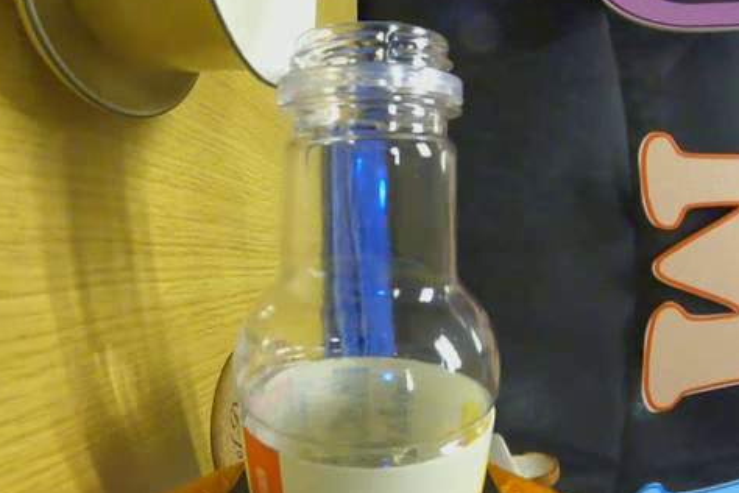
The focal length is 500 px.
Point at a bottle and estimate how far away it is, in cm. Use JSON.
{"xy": [364, 344], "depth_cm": 9.3}
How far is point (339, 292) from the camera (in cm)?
9.5
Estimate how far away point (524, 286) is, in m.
0.560
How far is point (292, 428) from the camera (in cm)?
9.0
